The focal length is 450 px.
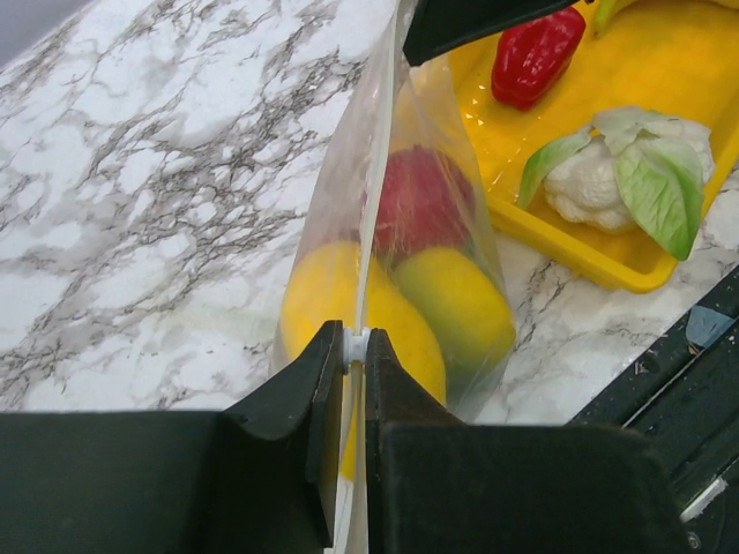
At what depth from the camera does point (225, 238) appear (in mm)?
435

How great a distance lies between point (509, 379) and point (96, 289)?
0.40 meters

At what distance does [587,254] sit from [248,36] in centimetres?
43.2

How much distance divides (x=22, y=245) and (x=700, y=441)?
64.3 centimetres

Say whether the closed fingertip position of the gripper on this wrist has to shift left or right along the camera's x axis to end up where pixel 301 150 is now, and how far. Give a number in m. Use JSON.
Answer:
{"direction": "left", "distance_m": 0.064}

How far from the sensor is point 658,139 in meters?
0.30

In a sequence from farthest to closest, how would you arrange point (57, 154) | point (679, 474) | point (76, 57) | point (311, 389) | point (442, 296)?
point (76, 57) → point (57, 154) → point (679, 474) → point (442, 296) → point (311, 389)

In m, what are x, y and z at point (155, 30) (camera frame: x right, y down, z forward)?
(-0.257, -0.298, 0.529)

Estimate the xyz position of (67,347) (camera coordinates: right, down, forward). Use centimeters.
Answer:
(-28.9, 6.2, 42.4)

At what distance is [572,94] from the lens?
1.402 feet

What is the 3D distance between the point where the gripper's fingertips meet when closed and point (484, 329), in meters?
0.09

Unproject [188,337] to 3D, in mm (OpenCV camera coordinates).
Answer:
(-168, 50, 411)

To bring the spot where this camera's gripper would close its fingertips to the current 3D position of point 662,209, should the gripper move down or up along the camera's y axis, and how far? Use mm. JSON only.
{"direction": "up", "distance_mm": 66}

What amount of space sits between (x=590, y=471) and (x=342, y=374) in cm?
7.2

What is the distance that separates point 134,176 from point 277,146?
157 millimetres

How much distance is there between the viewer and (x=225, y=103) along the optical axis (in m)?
0.48

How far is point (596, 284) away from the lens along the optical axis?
37.6cm

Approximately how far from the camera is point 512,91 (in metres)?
0.40

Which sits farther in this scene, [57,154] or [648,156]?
[57,154]

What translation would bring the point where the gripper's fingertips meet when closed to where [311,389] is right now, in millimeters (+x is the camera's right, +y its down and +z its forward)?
(-6, 3, -59)

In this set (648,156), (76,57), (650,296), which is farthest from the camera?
(76,57)

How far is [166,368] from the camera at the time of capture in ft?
1.33

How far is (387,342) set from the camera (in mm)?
127

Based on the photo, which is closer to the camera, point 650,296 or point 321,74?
point 650,296

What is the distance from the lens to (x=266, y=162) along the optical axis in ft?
1.49

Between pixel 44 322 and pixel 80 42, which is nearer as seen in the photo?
pixel 44 322

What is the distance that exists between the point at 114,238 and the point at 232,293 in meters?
0.15
